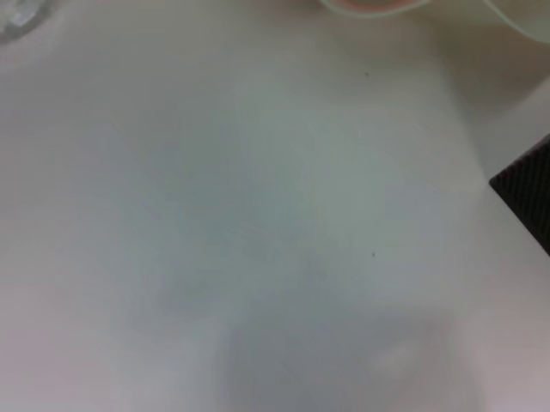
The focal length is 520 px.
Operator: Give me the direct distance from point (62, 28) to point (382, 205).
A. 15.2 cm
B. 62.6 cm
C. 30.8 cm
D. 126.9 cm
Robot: A
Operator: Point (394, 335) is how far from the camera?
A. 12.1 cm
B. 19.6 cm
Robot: B
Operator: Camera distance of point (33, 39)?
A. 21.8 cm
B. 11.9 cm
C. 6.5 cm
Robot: A
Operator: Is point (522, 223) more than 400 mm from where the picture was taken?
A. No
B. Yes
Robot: A
